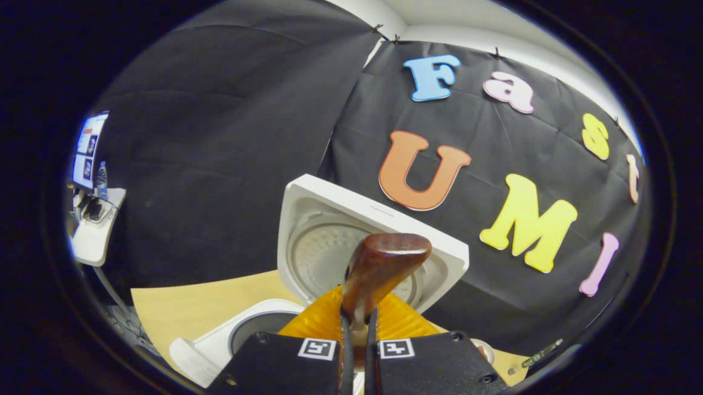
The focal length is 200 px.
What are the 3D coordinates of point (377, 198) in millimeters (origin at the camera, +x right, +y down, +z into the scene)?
(104, 2, 763)

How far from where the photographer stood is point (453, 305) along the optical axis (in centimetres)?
55.4

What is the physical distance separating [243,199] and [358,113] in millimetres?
690

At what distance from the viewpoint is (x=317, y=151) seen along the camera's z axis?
0.776 m

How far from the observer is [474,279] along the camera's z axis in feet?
1.784

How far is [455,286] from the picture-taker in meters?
0.573

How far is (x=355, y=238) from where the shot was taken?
0.666 feet

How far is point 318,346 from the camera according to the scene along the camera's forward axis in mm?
57

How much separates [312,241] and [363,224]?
2.94 inches

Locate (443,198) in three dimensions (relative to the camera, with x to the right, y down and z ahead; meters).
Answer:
(0.335, 0.001, 0.658)

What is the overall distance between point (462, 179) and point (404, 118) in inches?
14.34

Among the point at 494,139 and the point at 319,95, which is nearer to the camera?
the point at 494,139

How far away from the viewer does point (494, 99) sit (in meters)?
0.565

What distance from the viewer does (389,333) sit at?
74mm

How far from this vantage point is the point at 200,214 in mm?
797

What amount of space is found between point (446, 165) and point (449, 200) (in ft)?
0.483

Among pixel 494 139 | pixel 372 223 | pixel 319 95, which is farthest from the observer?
pixel 319 95

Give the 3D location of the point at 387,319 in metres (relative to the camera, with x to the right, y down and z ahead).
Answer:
(0.020, 0.076, 0.087)

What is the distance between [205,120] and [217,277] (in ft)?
3.368

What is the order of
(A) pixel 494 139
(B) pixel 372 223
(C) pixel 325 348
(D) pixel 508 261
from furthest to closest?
(A) pixel 494 139
(D) pixel 508 261
(B) pixel 372 223
(C) pixel 325 348

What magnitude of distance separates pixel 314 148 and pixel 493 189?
0.713 m

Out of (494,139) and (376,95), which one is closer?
(494,139)
